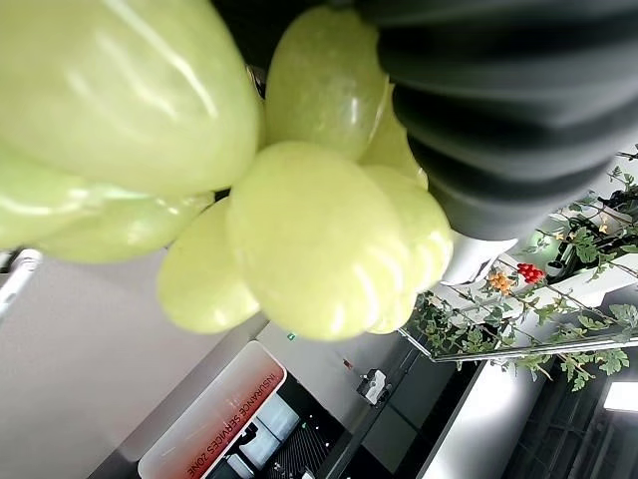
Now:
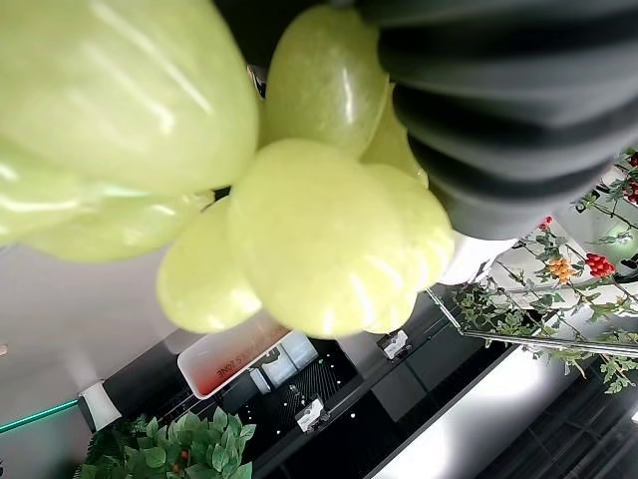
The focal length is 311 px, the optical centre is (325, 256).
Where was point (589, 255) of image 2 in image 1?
[519, 265]
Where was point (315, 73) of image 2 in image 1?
moved
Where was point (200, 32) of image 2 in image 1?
on the gripper
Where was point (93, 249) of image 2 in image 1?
on the gripper
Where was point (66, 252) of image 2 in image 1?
on the gripper
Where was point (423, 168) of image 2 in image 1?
on the gripper
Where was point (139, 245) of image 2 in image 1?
on the gripper
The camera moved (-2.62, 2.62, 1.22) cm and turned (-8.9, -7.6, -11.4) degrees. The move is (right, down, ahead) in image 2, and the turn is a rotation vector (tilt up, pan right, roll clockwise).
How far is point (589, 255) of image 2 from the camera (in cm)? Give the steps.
Same point in image 1: (519, 265)
Lens distortion: small
Corrected for the turn = (519, 265) rotated by (8.9, 7.6, 11.4) degrees = (580, 262)
Parallax in x = 580 − 589 = -9 px, too small to triangulate
Estimated depth ≈ 114.6 cm
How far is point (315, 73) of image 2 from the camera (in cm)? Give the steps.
Same point in image 1: it moved, so can't triangulate
Estimated depth ≈ 6.7 cm
